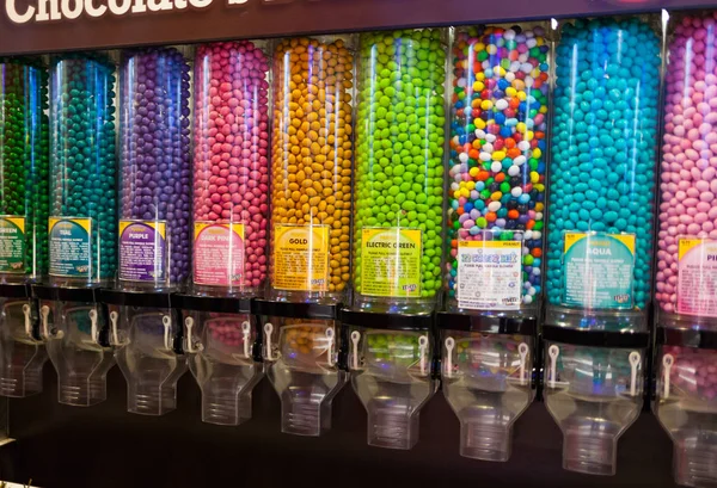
distance the white label at 489,275 and the candy bin at 602,174
Report lengths in feet. Digits only. -> 0.6
What depth does the camera see the candy bin at 602,174 at, in feet? Digits only. -> 4.6
please estimate depth for the white label at 489,275
Report lengths in feet. Digits only. -> 4.7
Is the dispenser handle at 666,374 nearer the camera than the surface at 47,178 is? Reply YES or NO. -> YES
